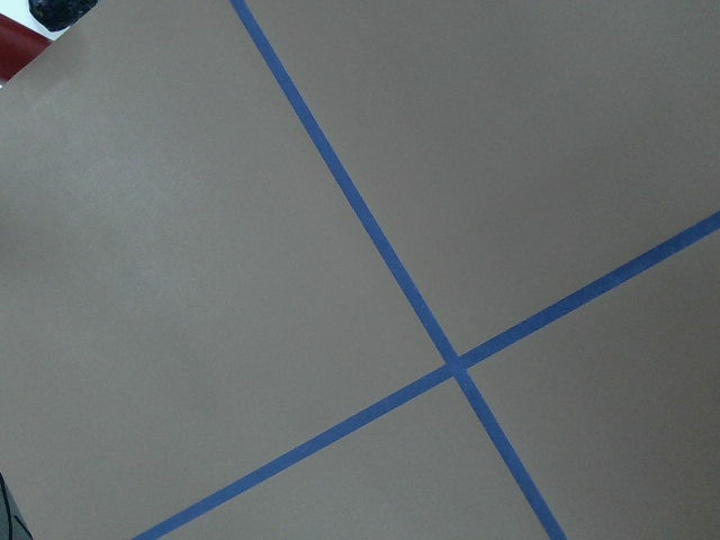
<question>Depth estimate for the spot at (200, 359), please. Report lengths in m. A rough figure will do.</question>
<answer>0.42</answer>
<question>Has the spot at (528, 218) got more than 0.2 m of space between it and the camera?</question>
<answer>Yes</answer>
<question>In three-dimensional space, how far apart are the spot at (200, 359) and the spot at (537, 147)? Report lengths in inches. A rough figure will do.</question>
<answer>12</answer>
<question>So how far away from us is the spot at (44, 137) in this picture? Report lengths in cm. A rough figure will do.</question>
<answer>45</answer>
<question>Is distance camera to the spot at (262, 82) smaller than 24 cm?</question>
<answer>No</answer>
